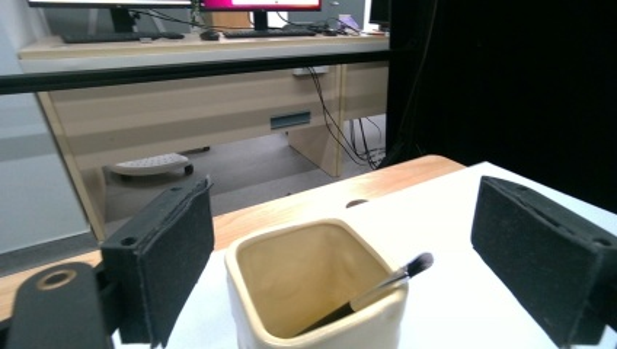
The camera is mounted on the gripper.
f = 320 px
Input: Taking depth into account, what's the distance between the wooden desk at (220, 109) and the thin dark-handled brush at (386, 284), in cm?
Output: 129 centimeters.
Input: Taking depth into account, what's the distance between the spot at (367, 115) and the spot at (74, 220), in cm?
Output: 141 centimeters.
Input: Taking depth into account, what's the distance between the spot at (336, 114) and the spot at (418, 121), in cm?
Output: 41 centimeters.
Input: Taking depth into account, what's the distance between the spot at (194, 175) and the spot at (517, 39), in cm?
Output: 165 centimeters.
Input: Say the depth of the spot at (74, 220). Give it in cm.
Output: 121 centimeters.
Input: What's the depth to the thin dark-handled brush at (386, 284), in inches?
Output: 6 inches.
